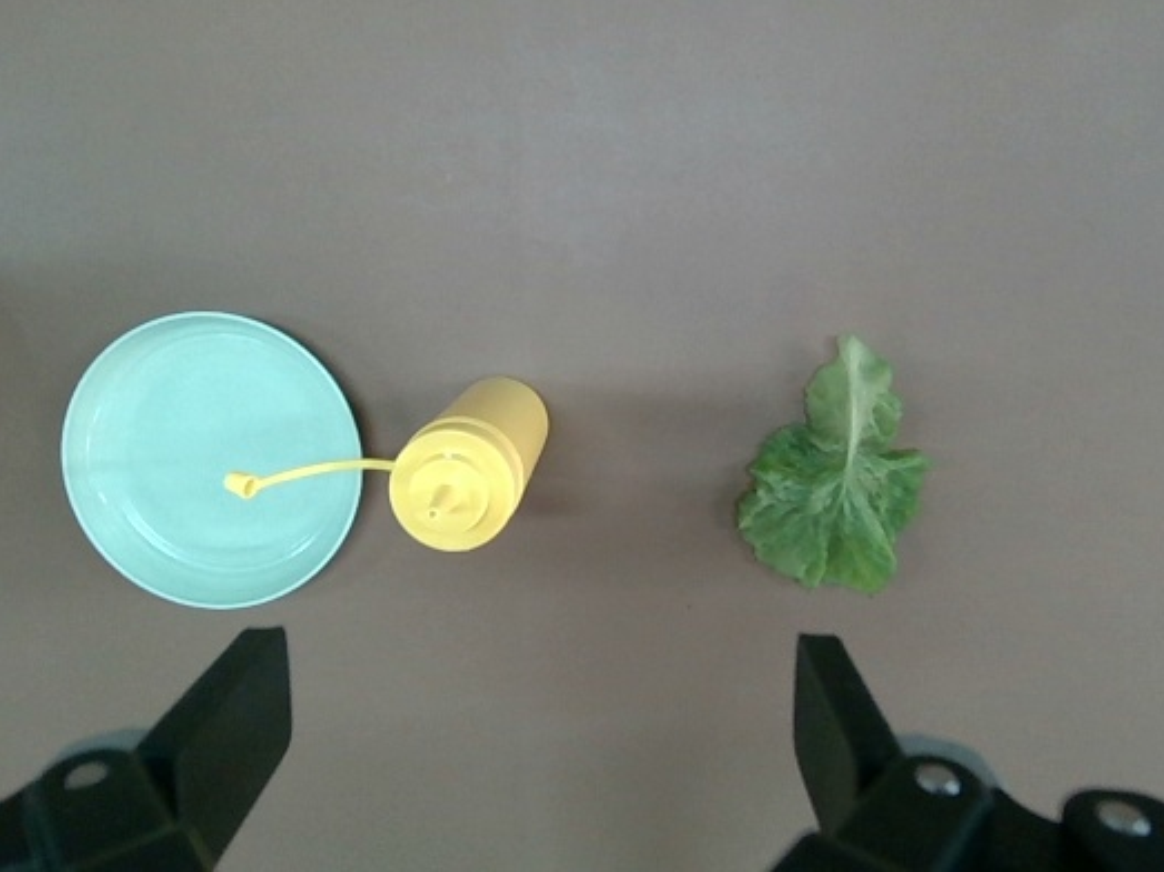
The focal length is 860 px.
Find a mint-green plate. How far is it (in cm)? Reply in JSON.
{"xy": [205, 394], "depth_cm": 57.1}
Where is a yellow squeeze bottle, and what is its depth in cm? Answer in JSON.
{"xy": [461, 472], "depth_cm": 40.5}
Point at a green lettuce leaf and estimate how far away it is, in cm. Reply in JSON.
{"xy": [822, 514], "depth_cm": 56.4}
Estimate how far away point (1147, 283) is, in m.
0.56
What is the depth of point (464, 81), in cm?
55.5
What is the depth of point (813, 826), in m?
0.61
